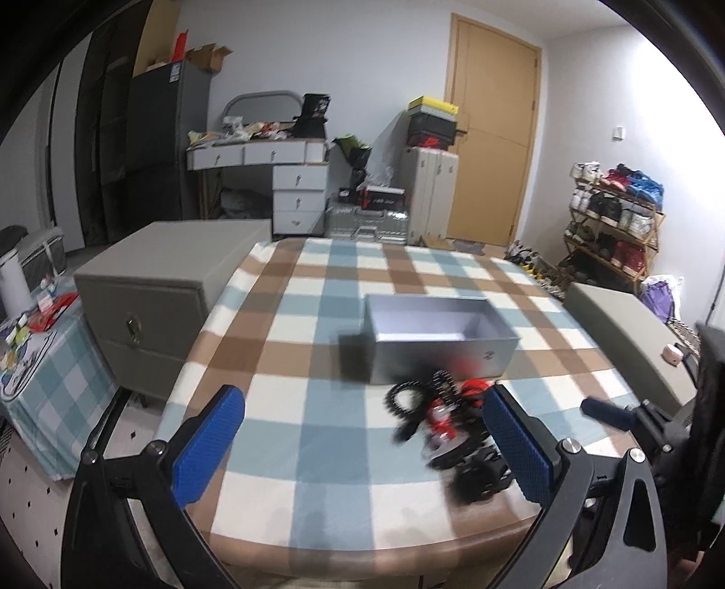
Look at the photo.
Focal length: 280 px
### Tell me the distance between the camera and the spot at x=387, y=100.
In this image, the depth of the spot at x=387, y=100 is roughly 5.5 ft.

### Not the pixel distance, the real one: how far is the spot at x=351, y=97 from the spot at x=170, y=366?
A straight line from the spot at x=351, y=97 to the spot at x=170, y=366 would be 6.9 ft long.

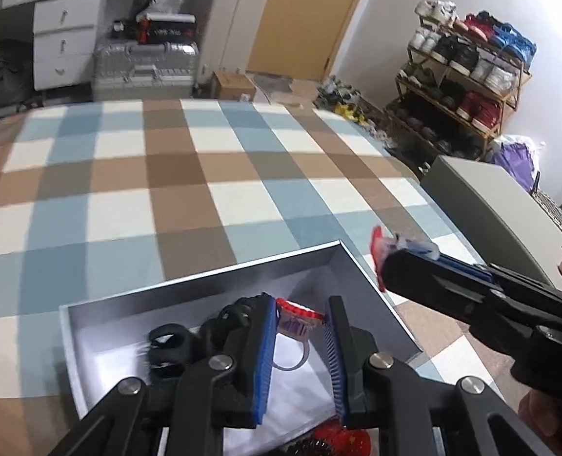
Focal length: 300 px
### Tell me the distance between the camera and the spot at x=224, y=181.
In this image, the depth of the spot at x=224, y=181 is roughly 1.1 ft.

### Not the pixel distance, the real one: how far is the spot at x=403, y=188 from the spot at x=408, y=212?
A straight line from the spot at x=403, y=188 to the spot at x=408, y=212 would be 0.2 ft long.

